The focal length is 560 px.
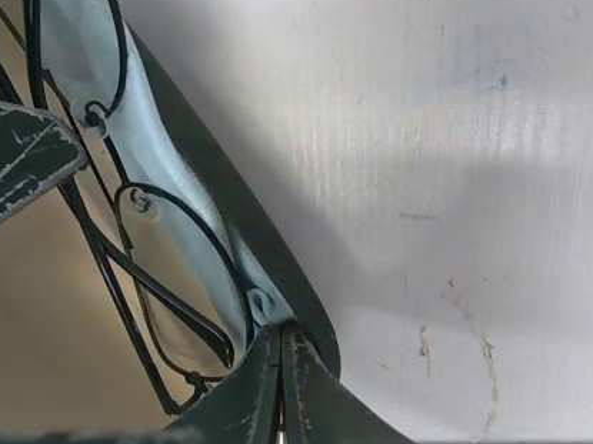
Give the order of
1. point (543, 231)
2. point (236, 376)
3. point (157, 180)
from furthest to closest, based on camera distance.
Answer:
1. point (157, 180)
2. point (543, 231)
3. point (236, 376)

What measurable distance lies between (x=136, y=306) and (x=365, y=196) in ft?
0.257

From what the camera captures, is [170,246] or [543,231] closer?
[543,231]

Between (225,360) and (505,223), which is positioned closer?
(505,223)

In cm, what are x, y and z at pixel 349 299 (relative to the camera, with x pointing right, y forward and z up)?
(1.5, 15.7, -2.2)

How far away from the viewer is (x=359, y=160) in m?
0.150

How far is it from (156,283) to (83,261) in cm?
2.8

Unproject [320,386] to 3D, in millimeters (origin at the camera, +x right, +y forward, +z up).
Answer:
(4, 97, -29)

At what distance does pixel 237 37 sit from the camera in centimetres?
16.1

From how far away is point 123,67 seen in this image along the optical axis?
149 millimetres

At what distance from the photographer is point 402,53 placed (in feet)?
0.461

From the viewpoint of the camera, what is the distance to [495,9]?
0.130 meters

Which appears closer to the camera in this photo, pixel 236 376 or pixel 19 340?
pixel 236 376

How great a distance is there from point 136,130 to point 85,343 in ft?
0.208

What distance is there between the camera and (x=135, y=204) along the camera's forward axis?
161 mm

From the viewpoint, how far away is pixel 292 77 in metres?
0.155

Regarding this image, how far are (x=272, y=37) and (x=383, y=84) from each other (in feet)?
0.115

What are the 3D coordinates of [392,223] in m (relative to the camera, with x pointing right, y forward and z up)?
(0.025, 0.148, -0.001)

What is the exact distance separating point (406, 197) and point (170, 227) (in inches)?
2.53

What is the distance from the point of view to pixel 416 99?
140 mm

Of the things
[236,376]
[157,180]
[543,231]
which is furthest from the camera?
[157,180]

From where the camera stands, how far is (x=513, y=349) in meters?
0.137
